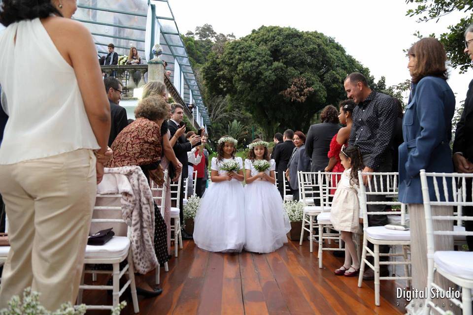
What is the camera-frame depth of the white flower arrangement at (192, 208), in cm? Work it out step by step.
Edges: (193, 195), (193, 219)
Real size parallel to the image plane ≈ 38.1 cm
Apparent size = 219 − 195 = 24 px
Focal length ≈ 360 px
Depth = focal length × real size / apparent size = 360 × 38.1 / 24 = 571.5 cm
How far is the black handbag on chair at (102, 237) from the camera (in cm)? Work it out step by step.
Edges: (87, 244), (114, 232)
Real size parallel to the image plane ≈ 19.7 cm
Apparent size = √((114 − 87)² + (244 − 232)²) = 30 px
Depth = focal length × real size / apparent size = 360 × 19.7 / 30 = 236.4 cm
